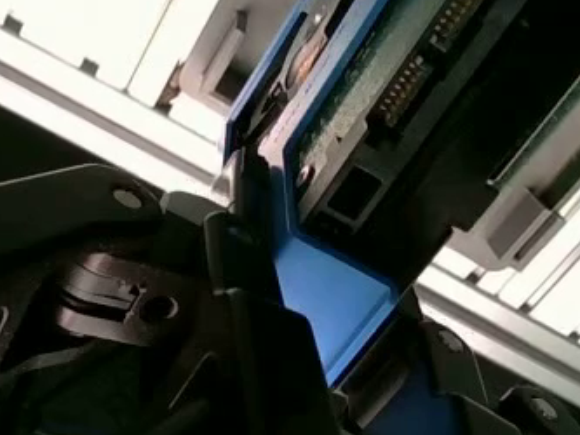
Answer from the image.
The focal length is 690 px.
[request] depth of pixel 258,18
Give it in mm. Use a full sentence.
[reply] Along the camera's viewing axis, pixel 258,18 is 325 mm out.
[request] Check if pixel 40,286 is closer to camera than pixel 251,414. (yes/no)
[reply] no
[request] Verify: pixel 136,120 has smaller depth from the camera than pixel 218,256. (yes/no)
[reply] no
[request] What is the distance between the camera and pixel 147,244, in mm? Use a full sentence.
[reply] The distance from the camera to pixel 147,244 is 111 mm.
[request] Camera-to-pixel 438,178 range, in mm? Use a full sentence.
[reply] Seen from the camera, pixel 438,178 lies at a depth of 120 mm.
